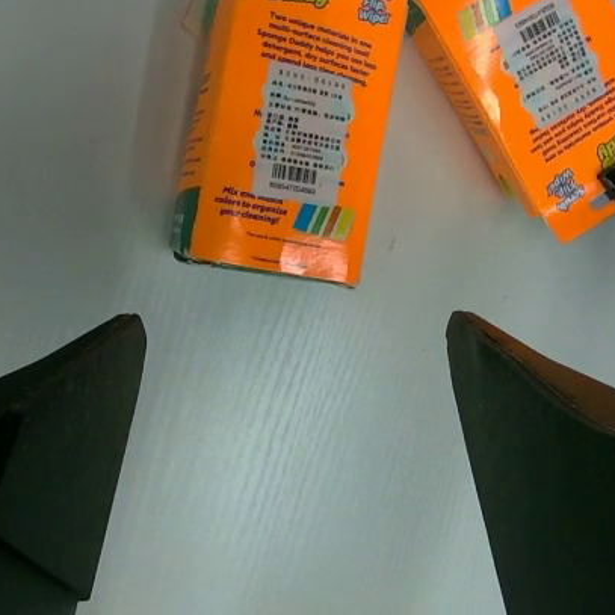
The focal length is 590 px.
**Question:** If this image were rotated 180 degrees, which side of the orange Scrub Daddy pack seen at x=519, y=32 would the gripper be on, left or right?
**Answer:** Right.

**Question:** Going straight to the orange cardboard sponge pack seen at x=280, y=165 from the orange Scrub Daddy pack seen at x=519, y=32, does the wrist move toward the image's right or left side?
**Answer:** Left.

